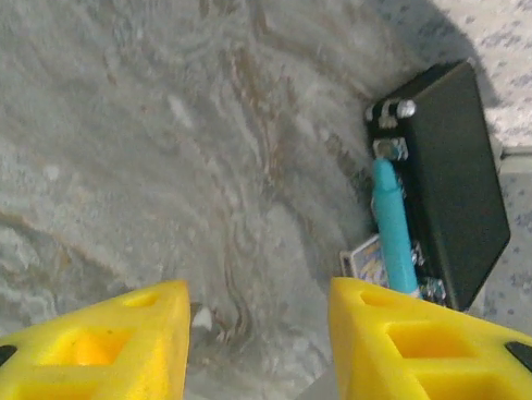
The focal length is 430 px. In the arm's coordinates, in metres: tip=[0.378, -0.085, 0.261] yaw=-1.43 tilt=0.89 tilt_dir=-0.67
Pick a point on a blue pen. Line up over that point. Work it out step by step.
Blue pen: at (395, 225)
Going straight down, the gripper lands at: (8, 228)
Offset right in the picture: about 0.394 m
Offset up in the picture: about -0.016 m
Picture right, in the arm's axes = (cos(yaw), sin(yaw)) = (cos(-1.43), sin(-1.43)) = (0.140, -0.990)
Picture up, in the arm's axes = (-sin(yaw), cos(yaw)) = (0.990, 0.140)
Move = offset right * picture right + offset up * picture up = 0.394 * (0.140, -0.990) + (-0.016) * (0.990, 0.140) = (0.039, -0.392) m
Goal = tip + move = (0.378, -0.085) + (0.039, -0.392) = (0.417, -0.477) m
Distance to move = sqrt(0.039^2 + (-0.392)^2) = 0.394 m
Lined up already (within 0.02 m)? 0.394 >= 0.02, so no
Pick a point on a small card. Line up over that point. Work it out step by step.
Small card: at (362, 259)
Going straight down, the gripper lands at: (8, 228)
Offset right in the picture: about 0.361 m
Offset up in the picture: about -0.055 m
Picture right, in the arm's axes = (cos(yaw), sin(yaw)) = (cos(-1.43), sin(-1.43)) = (0.140, -0.990)
Picture up, in the arm's axes = (-sin(yaw), cos(yaw)) = (0.990, 0.140)
Move = offset right * picture right + offset up * picture up = 0.361 * (0.140, -0.990) + (-0.055) * (0.990, 0.140) = (-0.004, -0.365) m
Goal = tip + move = (0.378, -0.085) + (-0.004, -0.365) = (0.374, -0.450) m
Distance to move = sqrt((-0.004)^2 + (-0.365)^2) = 0.365 m
Lined up already (within 0.02 m)? 0.365 >= 0.02, so no
